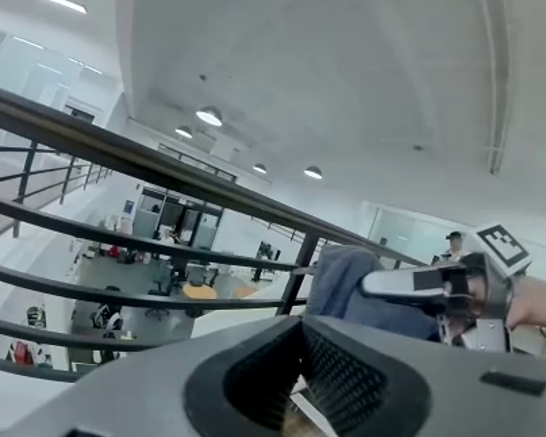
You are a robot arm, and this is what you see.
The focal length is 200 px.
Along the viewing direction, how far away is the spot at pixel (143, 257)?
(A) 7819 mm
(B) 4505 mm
(A)
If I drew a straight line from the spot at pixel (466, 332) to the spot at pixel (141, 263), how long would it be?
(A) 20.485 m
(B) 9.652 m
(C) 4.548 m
(B)
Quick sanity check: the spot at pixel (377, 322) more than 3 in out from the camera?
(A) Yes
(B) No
(A)
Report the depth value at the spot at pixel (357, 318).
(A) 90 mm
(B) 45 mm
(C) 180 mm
(C)
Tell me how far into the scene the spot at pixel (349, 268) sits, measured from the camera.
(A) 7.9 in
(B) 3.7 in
(A)
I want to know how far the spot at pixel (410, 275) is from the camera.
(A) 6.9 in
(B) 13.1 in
(A)
